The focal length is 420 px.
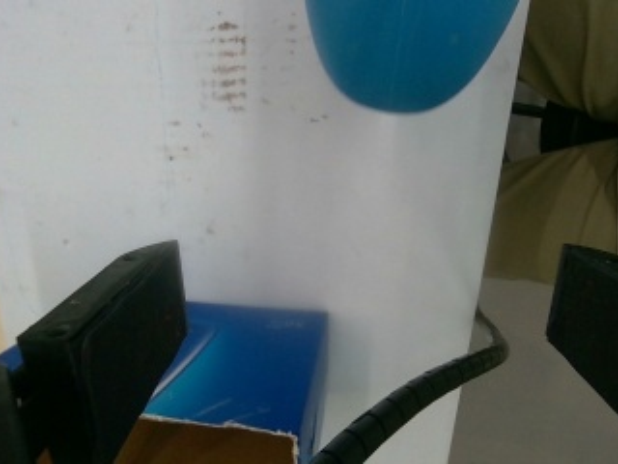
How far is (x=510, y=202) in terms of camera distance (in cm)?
49.9

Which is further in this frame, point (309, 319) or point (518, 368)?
point (518, 368)

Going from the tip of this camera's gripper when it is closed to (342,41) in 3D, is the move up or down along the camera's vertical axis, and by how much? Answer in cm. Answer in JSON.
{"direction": "up", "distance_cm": 5.1}

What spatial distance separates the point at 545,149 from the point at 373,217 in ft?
1.129

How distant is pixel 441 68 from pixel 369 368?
37.2 cm

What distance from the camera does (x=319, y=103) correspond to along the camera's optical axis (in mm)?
356

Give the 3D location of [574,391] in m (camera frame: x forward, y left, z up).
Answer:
(1.146, -0.750, -0.450)

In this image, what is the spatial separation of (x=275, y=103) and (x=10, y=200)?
288 millimetres

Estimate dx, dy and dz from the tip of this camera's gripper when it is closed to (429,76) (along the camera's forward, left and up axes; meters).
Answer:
(-0.015, -0.015, 0.044)

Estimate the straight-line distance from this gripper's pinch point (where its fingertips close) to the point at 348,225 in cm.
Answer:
26.9

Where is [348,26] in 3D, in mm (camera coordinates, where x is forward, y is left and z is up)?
(90, -9, 44)

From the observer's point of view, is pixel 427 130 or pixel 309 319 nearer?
pixel 427 130

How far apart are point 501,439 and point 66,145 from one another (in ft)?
4.408

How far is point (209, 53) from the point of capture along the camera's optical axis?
358mm

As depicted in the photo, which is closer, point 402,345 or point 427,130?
point 427,130

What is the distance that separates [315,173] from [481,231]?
0.515ft

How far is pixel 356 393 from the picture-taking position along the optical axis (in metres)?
0.433

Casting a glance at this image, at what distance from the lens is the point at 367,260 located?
388mm

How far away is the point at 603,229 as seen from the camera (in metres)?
0.446

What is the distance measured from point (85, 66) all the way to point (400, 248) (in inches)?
12.79

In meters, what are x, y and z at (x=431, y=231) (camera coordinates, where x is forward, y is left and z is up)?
(0.373, -0.110, 0.001)

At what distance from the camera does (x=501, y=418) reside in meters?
1.203

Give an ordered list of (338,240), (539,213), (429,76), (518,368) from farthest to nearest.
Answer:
(518,368) → (539,213) → (338,240) → (429,76)

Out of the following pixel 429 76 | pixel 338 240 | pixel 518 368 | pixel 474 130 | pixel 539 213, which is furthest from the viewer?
pixel 518 368

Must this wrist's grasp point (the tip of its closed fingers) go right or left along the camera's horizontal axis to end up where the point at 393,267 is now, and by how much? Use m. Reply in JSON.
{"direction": "right", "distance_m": 0.064}

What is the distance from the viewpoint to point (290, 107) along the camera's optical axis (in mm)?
360

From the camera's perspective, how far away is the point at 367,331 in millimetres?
410
